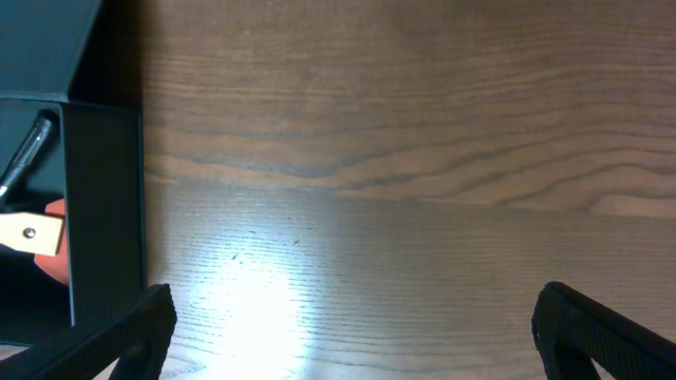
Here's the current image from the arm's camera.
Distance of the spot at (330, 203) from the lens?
roughly 306 mm
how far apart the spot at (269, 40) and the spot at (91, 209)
roughly 193 mm
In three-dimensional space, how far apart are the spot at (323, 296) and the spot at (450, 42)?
roughly 247 mm
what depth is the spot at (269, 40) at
roughly 289 mm
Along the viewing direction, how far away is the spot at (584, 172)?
roughly 287 mm
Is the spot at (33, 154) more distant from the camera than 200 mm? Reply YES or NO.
YES
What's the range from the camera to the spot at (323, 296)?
roughly 319 mm
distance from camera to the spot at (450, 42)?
roughly 280 mm
